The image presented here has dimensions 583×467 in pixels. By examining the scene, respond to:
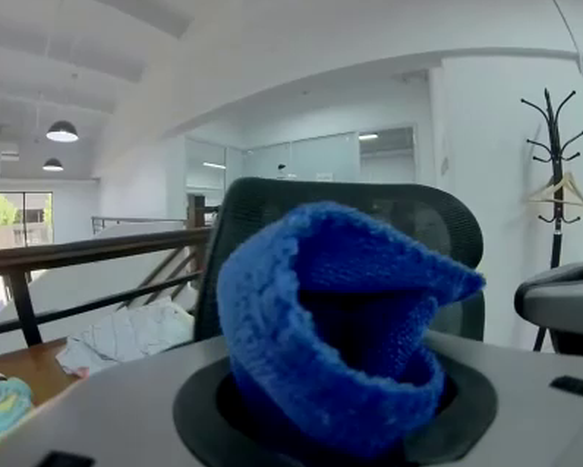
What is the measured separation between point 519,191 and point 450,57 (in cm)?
99.6

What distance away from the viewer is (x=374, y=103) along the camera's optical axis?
9.680 ft

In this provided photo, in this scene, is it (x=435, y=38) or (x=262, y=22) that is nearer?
(x=435, y=38)

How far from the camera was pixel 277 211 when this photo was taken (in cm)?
19.5

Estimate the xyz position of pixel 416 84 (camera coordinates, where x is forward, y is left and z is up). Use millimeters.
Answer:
(2551, -1822, 2270)

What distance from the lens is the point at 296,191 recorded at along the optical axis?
0.734 feet

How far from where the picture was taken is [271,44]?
1651 mm

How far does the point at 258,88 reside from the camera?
1769mm

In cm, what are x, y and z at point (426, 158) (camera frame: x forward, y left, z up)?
(267.9, -192.5, 107.3)

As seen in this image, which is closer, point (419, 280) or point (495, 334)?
point (419, 280)

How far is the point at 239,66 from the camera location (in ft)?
6.164

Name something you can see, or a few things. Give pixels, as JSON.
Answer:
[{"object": "coat stand", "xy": [555, 182]}, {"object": "cloth", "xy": [336, 328]}]

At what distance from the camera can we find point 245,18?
1802mm

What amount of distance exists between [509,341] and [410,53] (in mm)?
2076

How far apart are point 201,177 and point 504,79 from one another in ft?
13.808

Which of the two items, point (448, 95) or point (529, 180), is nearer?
point (529, 180)

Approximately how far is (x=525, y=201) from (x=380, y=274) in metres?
1.560

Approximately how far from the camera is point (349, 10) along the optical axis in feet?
4.020
